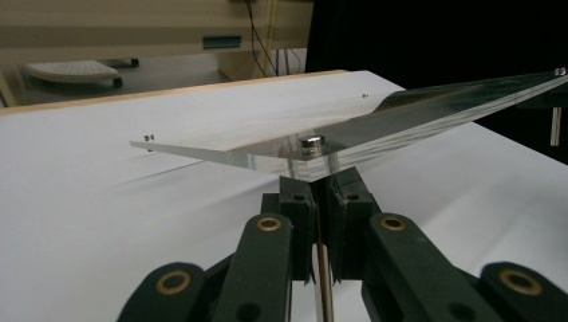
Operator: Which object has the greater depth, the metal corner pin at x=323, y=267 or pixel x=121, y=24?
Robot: pixel x=121, y=24
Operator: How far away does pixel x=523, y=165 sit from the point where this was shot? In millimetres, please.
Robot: 422 mm
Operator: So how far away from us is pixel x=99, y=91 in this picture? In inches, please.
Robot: 60.7 in
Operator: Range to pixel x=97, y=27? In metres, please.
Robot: 1.111 m
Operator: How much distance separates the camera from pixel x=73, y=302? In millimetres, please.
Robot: 185 mm
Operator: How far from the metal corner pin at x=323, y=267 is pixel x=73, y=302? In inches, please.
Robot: 7.3 in
